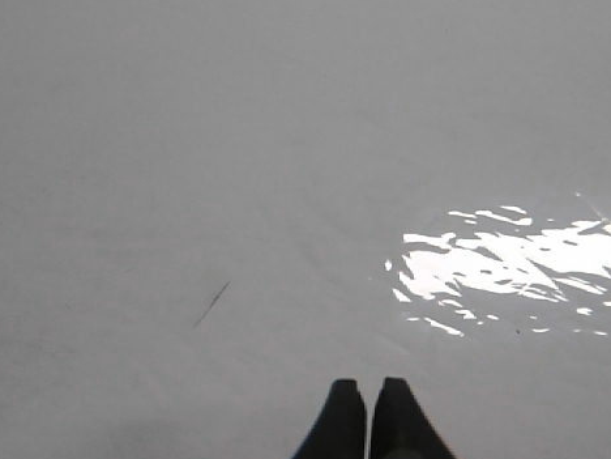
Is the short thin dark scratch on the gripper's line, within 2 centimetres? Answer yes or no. No
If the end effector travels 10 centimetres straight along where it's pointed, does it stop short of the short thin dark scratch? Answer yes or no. No
